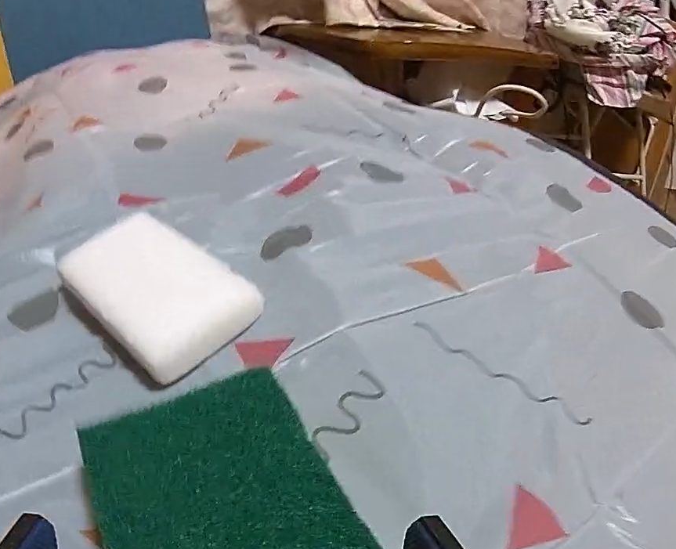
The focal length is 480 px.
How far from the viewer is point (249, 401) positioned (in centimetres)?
14.4

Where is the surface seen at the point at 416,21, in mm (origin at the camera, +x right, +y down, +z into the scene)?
(204, -578, 981)

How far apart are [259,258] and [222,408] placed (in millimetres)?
121

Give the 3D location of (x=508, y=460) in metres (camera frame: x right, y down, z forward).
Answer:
(0.066, 0.064, 0.161)

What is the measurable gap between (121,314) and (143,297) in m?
0.01

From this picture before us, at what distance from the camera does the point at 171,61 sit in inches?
19.64

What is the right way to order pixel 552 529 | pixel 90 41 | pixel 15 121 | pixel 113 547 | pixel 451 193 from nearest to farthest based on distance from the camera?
pixel 113 547 < pixel 552 529 < pixel 451 193 < pixel 15 121 < pixel 90 41

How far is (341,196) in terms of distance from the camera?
0.969 ft

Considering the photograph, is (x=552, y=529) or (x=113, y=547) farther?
(x=552, y=529)

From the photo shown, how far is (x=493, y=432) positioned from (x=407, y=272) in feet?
0.32

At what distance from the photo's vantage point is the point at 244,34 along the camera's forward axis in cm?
78.9

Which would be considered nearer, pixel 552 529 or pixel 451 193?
pixel 552 529

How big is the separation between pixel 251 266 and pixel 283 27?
0.87 m

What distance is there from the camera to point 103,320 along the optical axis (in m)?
0.19

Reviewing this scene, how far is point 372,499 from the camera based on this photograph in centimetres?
14.5

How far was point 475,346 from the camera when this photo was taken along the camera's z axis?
0.683ft

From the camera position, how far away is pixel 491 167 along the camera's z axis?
14.33 inches
